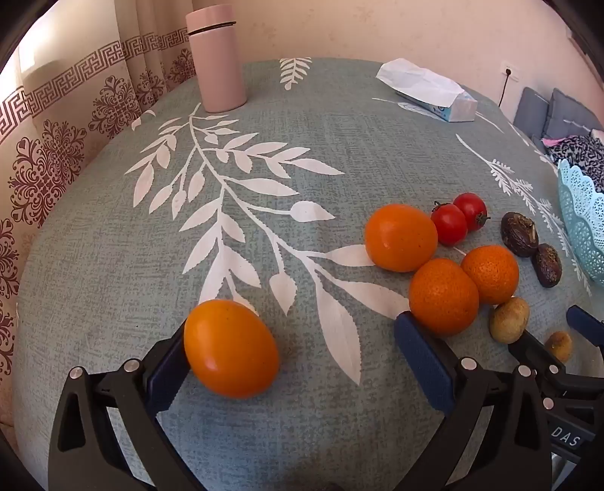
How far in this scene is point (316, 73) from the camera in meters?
0.327

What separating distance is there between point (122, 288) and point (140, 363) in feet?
0.268

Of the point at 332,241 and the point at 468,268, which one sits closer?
the point at 468,268

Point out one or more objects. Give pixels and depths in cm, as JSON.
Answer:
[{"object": "pink flask", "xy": [218, 61], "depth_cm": 20.8}, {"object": "grey-green tablecloth", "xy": [264, 246], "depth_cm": 13.7}, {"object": "smooth oval orange fruit", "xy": [230, 349], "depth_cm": 7.6}]

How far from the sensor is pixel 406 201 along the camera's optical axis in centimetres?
15.6

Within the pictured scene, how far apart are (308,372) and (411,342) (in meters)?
0.048

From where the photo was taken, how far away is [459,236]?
12.2 cm

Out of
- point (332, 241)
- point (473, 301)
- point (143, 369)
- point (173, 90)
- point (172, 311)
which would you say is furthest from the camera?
point (173, 90)

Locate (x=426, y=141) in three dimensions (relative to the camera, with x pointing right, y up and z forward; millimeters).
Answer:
(139, 118, 207)

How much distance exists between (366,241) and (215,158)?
0.154 m

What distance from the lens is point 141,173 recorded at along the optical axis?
7.03 inches

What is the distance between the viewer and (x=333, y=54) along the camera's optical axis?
28.43 inches

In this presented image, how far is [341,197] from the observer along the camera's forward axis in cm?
15.9

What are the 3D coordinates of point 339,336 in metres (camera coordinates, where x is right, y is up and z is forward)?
(0.019, -0.042, 0.105)

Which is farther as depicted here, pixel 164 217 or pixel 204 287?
pixel 164 217

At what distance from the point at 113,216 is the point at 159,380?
6.20 inches

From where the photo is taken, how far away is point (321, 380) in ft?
0.303

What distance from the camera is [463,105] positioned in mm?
226
